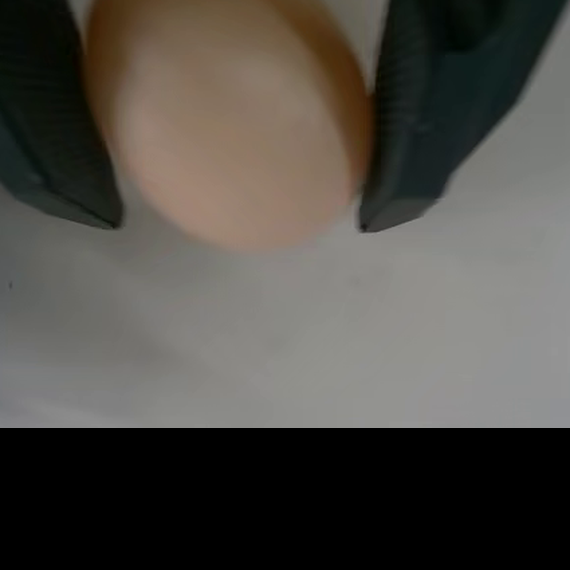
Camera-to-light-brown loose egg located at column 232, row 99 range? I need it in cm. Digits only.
7.1
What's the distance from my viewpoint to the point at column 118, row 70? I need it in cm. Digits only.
7.3
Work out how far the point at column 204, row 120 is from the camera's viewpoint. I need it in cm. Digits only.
7.2
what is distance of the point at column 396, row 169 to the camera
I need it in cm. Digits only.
7.5
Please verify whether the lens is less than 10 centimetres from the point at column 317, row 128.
yes
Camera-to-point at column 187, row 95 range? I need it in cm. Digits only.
7.1
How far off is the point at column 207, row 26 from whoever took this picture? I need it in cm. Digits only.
6.9
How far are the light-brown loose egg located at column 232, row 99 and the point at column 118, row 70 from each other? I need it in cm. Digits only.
1.7
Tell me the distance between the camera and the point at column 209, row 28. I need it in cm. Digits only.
6.9
